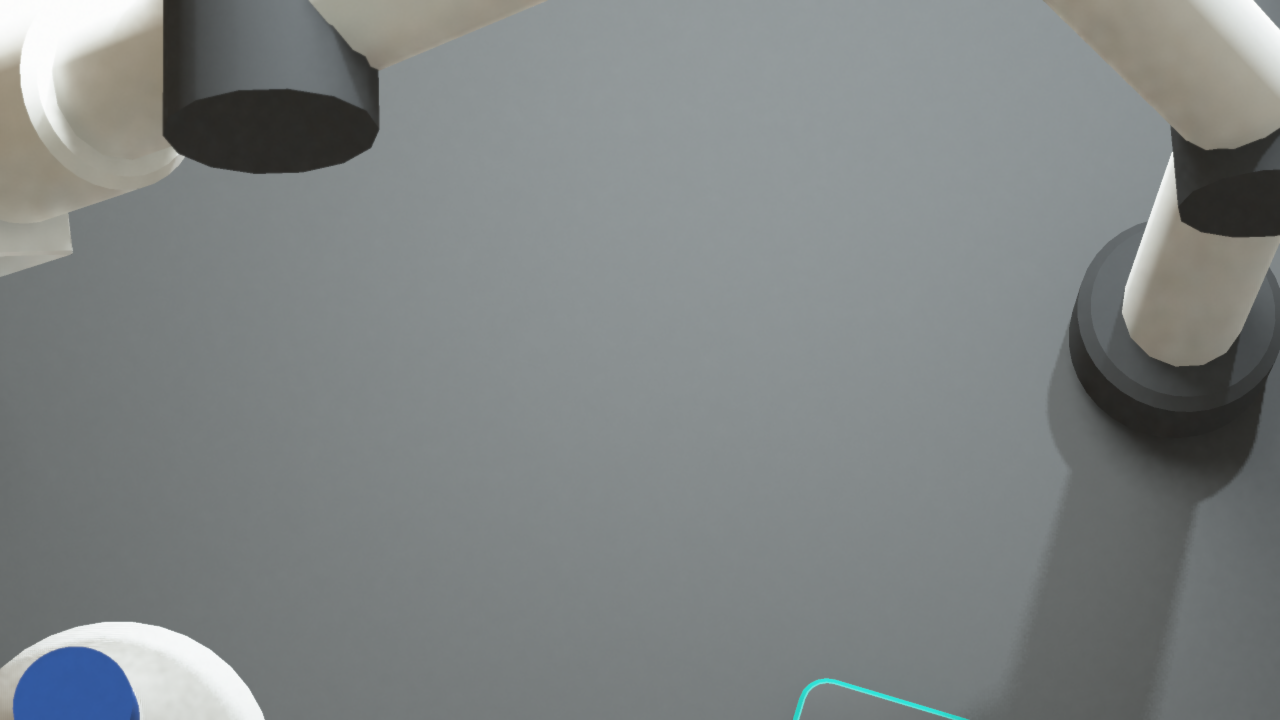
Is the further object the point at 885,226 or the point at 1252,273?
the point at 885,226

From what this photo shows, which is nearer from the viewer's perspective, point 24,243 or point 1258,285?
point 24,243

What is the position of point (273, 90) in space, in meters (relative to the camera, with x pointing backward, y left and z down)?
(-0.932, 0.089, -0.065)

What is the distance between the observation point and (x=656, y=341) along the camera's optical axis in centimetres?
132.9

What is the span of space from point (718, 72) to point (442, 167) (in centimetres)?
10.4

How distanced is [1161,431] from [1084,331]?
45mm

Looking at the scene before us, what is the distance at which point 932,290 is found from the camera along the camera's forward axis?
4.382ft

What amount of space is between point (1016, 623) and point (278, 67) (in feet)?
1.476

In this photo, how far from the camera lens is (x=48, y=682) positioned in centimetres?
96.5

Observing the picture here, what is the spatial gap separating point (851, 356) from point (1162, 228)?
154mm

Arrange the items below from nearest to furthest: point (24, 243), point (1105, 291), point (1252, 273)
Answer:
point (24, 243) < point (1252, 273) < point (1105, 291)

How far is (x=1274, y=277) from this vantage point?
1.304 metres

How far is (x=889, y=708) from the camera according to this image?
127.6 cm

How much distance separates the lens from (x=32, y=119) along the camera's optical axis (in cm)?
100.2

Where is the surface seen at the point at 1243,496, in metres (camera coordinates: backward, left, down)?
(-1.311, -0.205, 0.046)

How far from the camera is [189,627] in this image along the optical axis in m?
1.293

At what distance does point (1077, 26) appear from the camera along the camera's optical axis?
1039 mm

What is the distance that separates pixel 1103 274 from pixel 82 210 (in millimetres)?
354

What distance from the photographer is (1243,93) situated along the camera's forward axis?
108.7cm

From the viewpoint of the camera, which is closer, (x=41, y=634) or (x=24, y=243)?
(x=24, y=243)

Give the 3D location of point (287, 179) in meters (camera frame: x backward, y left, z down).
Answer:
(-1.349, 0.123, -0.063)

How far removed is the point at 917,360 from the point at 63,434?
29.4 centimetres

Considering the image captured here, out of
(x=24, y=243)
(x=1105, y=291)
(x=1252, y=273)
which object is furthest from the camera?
(x=1105, y=291)
